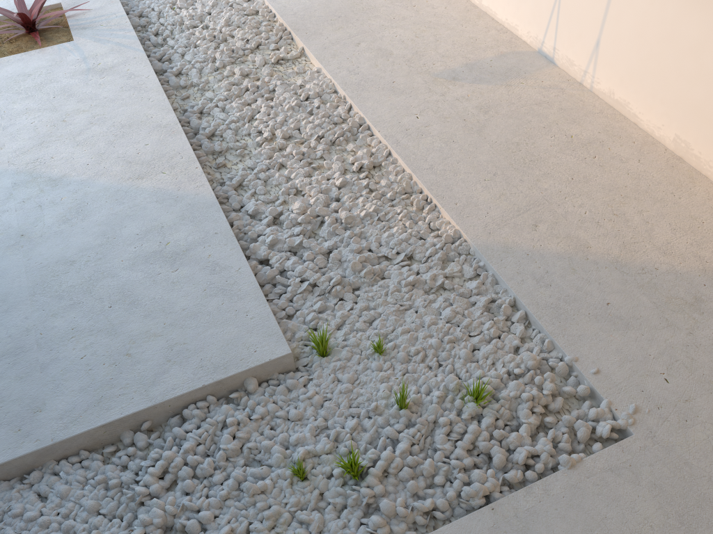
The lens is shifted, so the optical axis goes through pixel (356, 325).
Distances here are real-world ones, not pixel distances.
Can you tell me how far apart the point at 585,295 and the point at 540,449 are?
667 mm

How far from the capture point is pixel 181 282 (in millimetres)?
2246

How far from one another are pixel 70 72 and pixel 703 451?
337 centimetres

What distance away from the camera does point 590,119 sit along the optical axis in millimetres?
2881

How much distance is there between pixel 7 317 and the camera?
2.17 meters

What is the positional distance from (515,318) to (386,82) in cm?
162

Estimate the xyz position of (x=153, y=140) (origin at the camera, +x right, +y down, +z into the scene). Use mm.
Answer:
(-930, -845, 2816)

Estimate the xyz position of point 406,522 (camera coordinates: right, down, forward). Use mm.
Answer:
(143, 561, 1742)

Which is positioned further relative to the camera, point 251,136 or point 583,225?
point 251,136

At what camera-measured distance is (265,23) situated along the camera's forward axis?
12.0 ft

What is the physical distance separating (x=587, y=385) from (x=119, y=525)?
1497mm

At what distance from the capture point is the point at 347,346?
2.13m

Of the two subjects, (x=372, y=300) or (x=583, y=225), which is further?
(x=583, y=225)

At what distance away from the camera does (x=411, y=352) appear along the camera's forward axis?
2.09 metres

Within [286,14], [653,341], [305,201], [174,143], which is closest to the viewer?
[653,341]

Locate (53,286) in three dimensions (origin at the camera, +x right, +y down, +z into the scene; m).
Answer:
(-1.12, -0.14, 2.26)

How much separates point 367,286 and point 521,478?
910 mm

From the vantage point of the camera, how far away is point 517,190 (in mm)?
2583

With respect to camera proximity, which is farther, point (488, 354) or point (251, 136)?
point (251, 136)

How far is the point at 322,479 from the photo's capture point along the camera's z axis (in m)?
1.82

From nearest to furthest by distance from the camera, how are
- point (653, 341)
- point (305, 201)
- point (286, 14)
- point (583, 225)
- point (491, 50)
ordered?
1. point (653, 341)
2. point (583, 225)
3. point (305, 201)
4. point (491, 50)
5. point (286, 14)

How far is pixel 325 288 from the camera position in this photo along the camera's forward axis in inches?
90.3

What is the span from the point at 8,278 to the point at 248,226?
36.0 inches
